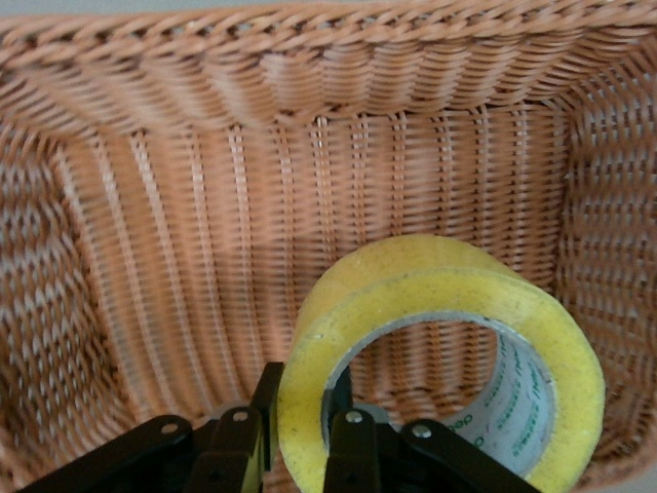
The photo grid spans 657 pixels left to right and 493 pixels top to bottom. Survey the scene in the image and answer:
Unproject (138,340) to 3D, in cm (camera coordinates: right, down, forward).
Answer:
(-11.5, 5.3, 23.5)

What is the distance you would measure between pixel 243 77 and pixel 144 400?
20.0 centimetres

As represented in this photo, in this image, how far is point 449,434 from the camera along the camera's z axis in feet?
0.356

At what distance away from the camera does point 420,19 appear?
5.91 inches

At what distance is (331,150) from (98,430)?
8.24 inches

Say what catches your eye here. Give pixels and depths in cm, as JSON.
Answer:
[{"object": "tape", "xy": [431, 277], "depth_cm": 12.3}, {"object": "basket", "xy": [205, 205], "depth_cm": 21.6}]

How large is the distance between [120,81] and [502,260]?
0.713ft

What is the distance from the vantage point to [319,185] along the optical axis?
0.218 metres

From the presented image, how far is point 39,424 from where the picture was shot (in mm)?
199

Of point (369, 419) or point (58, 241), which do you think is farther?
point (58, 241)

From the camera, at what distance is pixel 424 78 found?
0.601 ft

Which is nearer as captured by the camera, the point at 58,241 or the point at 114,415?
the point at 58,241

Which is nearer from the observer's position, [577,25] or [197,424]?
[577,25]

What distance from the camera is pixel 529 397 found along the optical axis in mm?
152

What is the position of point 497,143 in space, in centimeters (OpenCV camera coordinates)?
(9.1, -5.9, 21.8)

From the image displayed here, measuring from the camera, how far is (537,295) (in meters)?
0.123

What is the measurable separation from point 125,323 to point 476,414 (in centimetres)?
19.8

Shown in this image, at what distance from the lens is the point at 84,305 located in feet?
0.732
